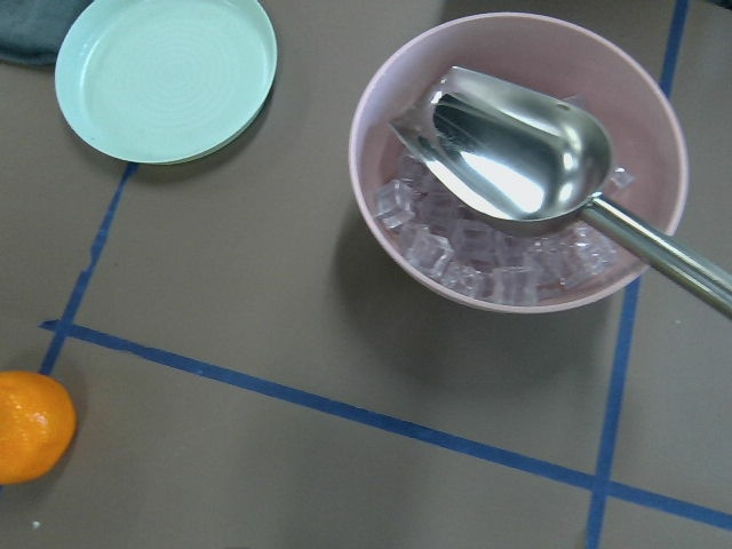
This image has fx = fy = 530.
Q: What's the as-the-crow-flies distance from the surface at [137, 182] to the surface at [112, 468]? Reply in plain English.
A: Looks like 21.8 centimetres.
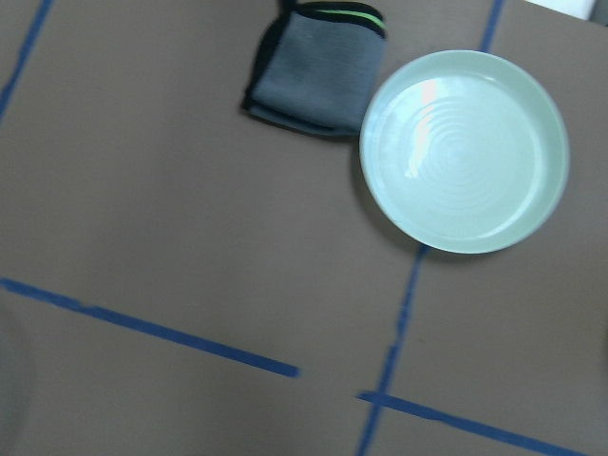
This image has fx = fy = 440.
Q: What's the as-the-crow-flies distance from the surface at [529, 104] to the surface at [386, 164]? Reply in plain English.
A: Looks like 14.8 centimetres.
